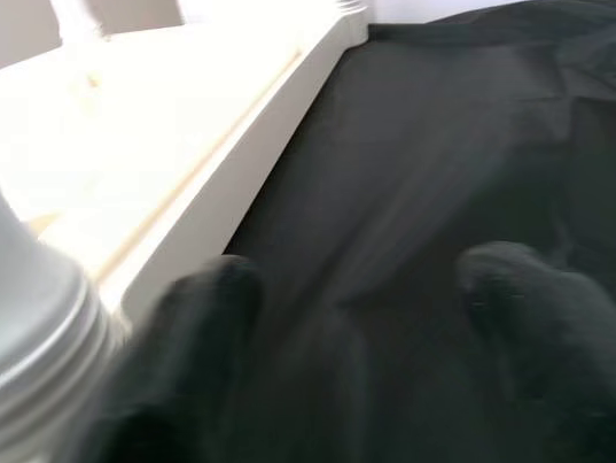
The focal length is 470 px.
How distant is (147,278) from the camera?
0.147 meters

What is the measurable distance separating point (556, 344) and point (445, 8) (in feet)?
1.388

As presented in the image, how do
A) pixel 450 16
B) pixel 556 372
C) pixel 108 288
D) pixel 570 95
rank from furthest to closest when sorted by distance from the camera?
1. pixel 450 16
2. pixel 570 95
3. pixel 108 288
4. pixel 556 372

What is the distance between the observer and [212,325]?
0.074m

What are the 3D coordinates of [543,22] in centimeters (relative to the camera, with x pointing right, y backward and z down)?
(19.5, -36.7, -17.3)

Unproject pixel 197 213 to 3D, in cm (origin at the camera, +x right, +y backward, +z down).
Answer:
(-4.3, -18.2, -0.7)

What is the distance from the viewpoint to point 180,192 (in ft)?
0.609

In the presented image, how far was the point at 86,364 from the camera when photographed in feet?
0.335

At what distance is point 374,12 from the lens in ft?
1.463

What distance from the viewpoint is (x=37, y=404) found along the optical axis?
3.72 inches

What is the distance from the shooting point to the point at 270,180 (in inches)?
9.60

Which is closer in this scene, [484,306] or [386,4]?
[484,306]

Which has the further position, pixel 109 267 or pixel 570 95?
pixel 570 95

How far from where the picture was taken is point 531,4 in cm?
37.8

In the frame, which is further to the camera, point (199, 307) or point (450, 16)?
point (450, 16)

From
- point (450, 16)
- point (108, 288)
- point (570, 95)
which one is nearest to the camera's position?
point (108, 288)

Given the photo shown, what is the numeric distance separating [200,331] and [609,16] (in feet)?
1.388

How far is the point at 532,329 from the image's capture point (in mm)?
73

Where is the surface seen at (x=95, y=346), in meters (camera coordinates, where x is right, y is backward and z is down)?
(-0.047, -0.104, 0.026)

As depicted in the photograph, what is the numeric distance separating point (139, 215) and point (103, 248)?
20 mm

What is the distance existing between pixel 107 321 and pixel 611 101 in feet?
0.883

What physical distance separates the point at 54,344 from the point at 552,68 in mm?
325
